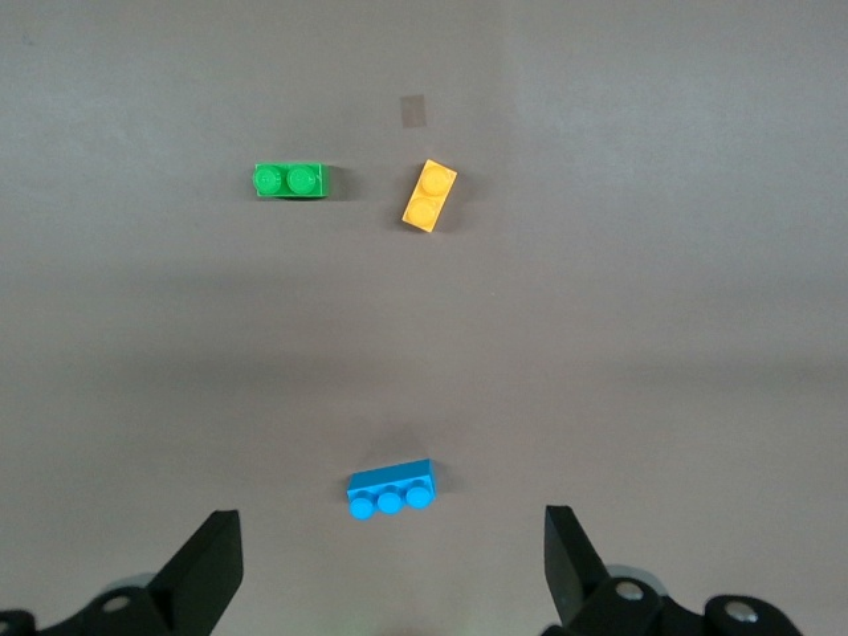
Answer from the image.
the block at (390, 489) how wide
Close to 55 millimetres.
